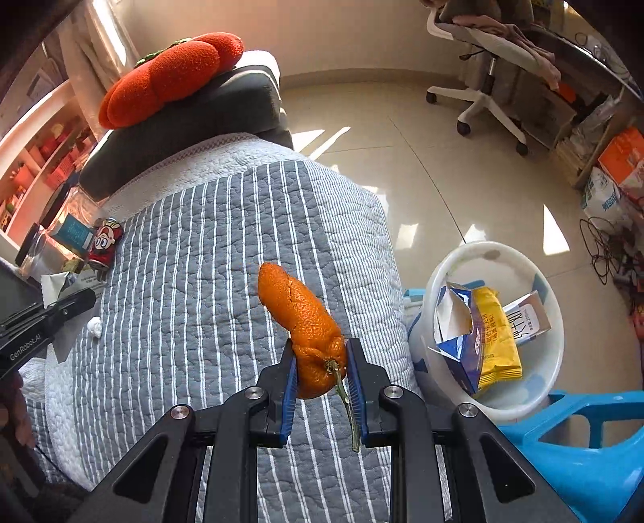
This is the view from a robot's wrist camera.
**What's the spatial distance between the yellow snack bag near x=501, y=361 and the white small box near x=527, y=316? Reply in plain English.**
Looks like 7 centimetres.

